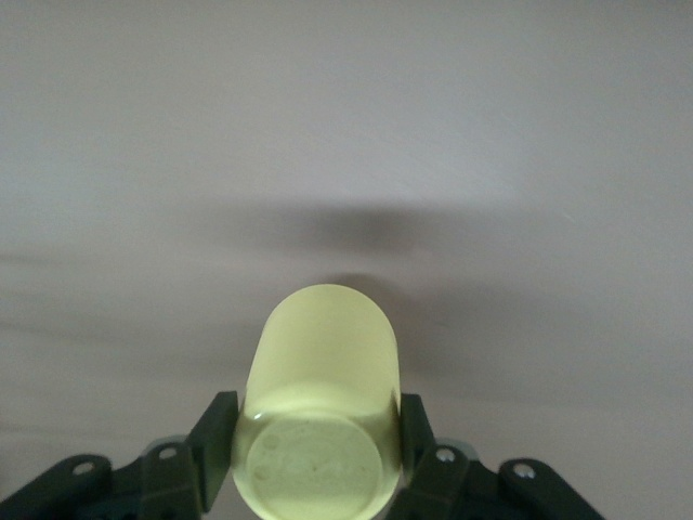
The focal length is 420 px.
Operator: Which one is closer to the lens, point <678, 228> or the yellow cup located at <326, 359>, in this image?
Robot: The yellow cup located at <326, 359> is closest.
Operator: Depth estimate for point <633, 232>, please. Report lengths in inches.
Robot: Estimated at 10.1 inches.
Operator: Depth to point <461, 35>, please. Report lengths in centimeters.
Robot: It's 24.9 centimeters away.
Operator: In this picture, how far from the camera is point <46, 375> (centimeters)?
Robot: Close to 30.5 centimeters.
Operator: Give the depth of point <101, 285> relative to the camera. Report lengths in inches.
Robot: Estimated at 11.5 inches.
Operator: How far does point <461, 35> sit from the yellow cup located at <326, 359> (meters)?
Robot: About 0.213 meters apart.
